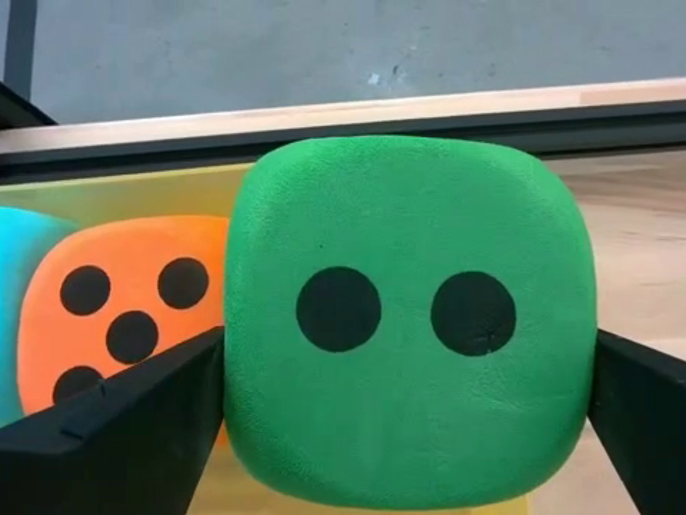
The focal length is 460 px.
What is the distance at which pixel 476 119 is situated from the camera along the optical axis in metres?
0.228

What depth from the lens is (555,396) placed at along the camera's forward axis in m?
0.090

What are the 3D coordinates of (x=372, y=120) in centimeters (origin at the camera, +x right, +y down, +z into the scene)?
(1.5, -6.8, 23.1)

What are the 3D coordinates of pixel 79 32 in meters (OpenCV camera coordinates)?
(-0.656, -0.561, 1.175)

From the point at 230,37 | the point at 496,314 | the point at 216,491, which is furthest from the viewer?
the point at 230,37

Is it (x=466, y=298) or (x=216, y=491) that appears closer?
(x=466, y=298)

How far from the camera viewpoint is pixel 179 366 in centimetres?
8.3

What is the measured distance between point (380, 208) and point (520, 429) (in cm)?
5.3

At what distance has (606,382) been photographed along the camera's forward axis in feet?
0.295

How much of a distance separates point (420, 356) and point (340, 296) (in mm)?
20

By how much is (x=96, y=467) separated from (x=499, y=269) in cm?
7.5

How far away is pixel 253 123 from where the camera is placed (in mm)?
237

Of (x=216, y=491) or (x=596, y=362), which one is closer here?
(x=596, y=362)

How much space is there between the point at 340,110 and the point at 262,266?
6.57 inches

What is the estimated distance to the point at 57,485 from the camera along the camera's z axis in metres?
0.055

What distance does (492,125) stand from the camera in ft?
0.741

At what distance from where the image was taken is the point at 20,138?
0.800 feet

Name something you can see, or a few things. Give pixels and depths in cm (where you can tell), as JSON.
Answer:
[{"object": "orange die", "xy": [116, 322]}, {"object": "green die", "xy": [405, 311], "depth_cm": 9.2}]
